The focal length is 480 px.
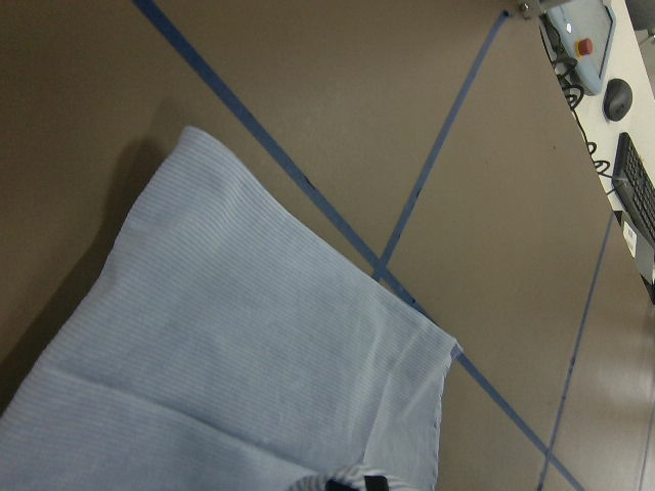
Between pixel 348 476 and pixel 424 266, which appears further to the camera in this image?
pixel 424 266

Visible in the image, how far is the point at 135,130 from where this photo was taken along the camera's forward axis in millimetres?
258

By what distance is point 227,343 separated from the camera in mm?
278

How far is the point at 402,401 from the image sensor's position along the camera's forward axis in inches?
15.38

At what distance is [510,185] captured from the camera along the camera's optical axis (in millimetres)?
537

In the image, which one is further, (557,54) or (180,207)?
(557,54)

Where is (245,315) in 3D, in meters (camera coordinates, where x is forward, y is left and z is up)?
(0.284, 0.049, -0.040)

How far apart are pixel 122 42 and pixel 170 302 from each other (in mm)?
141

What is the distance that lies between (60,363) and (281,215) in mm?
142

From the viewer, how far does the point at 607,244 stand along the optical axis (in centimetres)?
74.5

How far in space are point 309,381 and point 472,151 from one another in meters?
0.29

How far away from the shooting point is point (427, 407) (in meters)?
0.42

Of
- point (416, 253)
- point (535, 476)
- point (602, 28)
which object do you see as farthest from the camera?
point (602, 28)

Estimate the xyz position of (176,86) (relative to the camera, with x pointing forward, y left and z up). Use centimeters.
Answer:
(27.3, 8.7, 9.3)

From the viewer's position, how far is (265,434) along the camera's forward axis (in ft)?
0.97

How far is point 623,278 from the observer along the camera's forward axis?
79.5 centimetres

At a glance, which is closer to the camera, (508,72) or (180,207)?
(180,207)

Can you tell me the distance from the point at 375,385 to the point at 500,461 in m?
0.25

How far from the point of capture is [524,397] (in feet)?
1.81

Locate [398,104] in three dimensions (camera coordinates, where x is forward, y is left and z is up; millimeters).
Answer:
(406, -60, 123)

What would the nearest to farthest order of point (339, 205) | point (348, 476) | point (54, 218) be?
point (348, 476) < point (54, 218) < point (339, 205)

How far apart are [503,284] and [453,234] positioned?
10.7 cm

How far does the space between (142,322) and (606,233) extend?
72.9cm
